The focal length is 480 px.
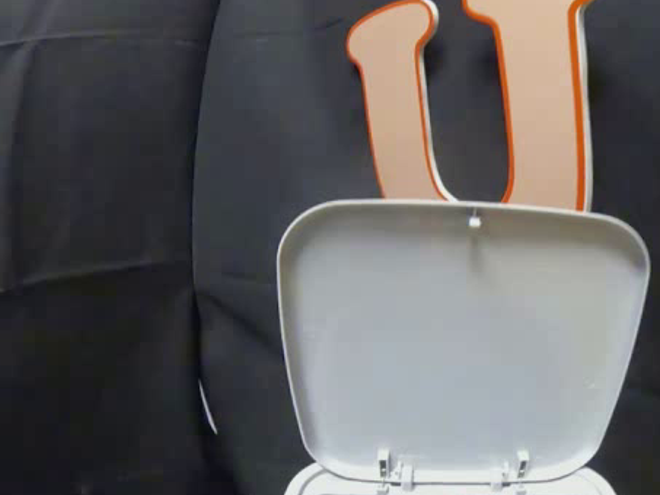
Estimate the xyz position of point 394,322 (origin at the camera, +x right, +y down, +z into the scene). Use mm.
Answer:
(31, 41, 222)

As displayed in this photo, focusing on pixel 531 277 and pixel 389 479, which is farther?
pixel 389 479

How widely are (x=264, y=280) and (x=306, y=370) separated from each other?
26.6cm

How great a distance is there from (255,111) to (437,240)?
0.33m

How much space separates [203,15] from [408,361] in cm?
57.4

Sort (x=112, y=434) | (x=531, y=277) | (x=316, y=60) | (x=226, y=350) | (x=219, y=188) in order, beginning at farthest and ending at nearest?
(x=112, y=434) > (x=226, y=350) > (x=219, y=188) > (x=316, y=60) > (x=531, y=277)

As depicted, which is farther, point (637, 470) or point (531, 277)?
point (637, 470)

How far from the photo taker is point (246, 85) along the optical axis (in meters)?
0.47

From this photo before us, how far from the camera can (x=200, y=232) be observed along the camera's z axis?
590 millimetres

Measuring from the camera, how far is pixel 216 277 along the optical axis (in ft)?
1.88

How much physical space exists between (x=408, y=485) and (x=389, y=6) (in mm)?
417

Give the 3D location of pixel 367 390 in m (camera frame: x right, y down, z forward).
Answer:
(0.018, 0.086, 0.238)

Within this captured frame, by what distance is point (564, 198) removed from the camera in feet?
0.89

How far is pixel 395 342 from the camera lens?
226 mm

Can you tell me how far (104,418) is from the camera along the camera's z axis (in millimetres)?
661

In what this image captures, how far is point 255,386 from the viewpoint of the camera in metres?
0.55

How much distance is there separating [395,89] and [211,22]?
0.36 m

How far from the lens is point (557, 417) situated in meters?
0.23

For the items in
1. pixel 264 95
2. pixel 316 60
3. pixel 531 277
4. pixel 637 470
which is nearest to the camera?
pixel 531 277

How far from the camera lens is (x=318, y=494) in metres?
0.24

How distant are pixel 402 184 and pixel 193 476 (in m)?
0.68

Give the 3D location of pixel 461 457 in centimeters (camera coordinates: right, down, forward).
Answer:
(7.4, 14.4, 24.7)

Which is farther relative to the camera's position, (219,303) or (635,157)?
(219,303)
